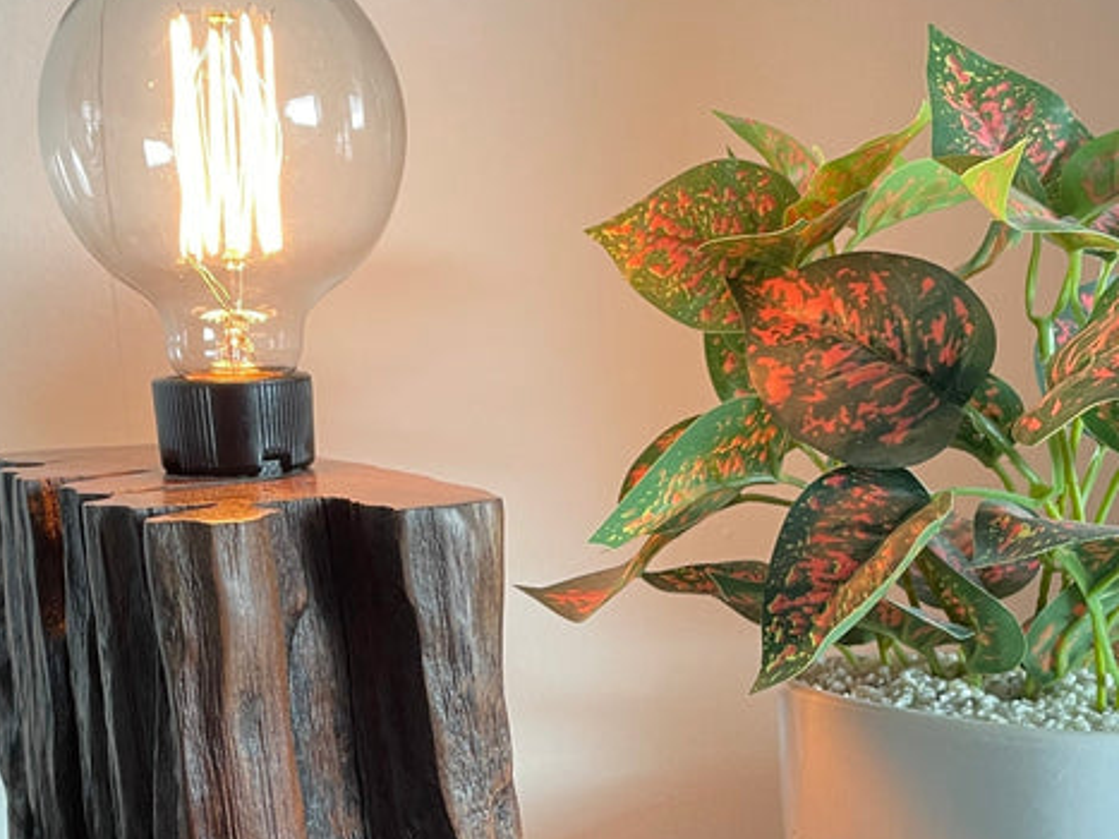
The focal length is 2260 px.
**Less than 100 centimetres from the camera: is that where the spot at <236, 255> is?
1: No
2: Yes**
2

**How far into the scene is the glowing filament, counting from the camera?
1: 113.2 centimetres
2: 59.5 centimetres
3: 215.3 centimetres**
2

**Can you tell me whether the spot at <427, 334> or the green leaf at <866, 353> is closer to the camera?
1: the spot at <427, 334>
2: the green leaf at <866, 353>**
2

